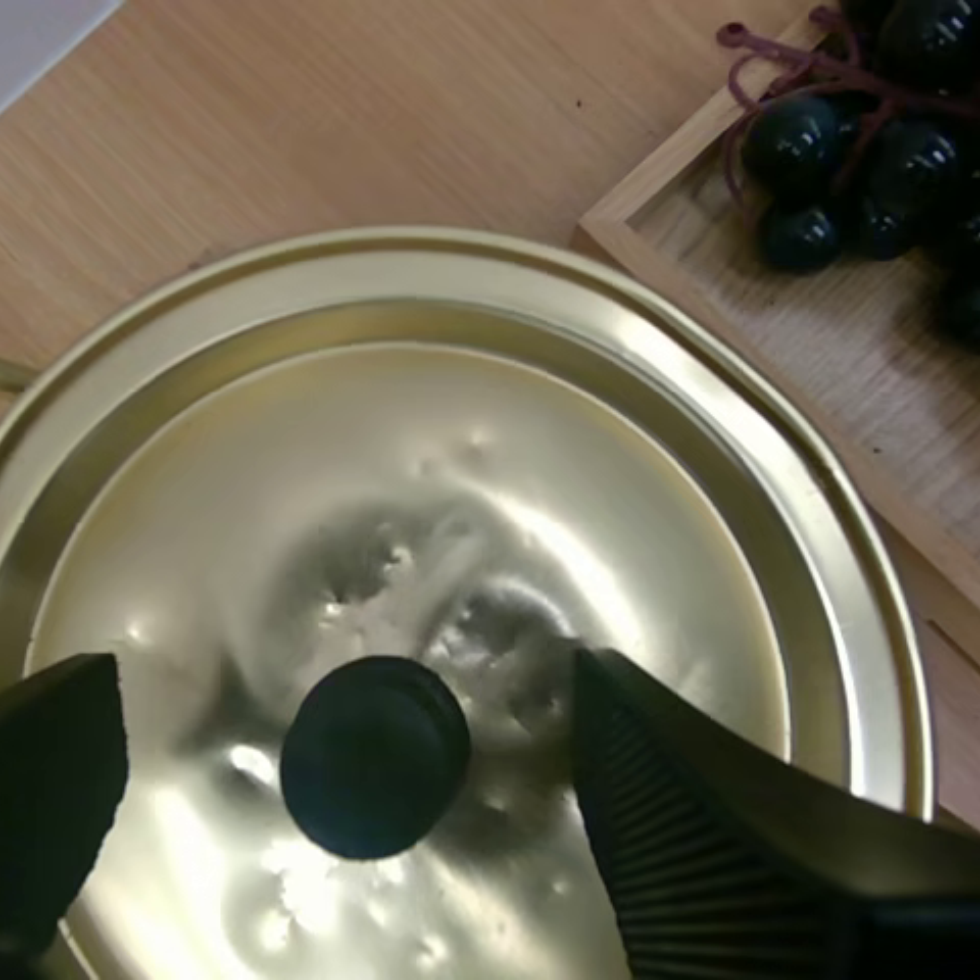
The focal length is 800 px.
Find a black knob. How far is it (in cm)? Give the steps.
Location: (378, 740)
Edge pixels: (316, 842), (429, 673)
Apparent size = √((429 − 316)² + (842 − 673)²) = 203 px
Actual size ≈ 2.9 cm
Distance = focal length × actual size / apparent size = 800 × 2.9 / 203 = 11.4 cm
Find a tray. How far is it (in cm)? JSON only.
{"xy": [940, 433], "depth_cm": 19.4}
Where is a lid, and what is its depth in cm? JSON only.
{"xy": [450, 450], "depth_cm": 13.8}
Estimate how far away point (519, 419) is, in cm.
13.9
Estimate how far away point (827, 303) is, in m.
0.200
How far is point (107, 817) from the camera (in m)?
0.110
